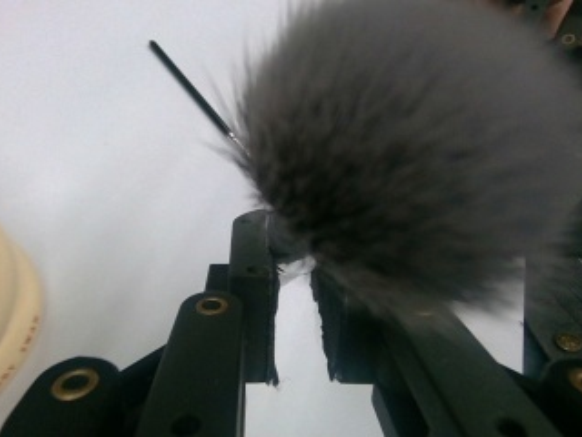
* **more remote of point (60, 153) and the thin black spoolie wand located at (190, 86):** The thin black spoolie wand located at (190, 86)
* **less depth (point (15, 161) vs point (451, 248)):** Point (451, 248)
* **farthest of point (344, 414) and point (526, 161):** Point (344, 414)
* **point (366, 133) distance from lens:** 6.5 cm
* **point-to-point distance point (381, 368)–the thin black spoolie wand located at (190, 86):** 27.6 cm
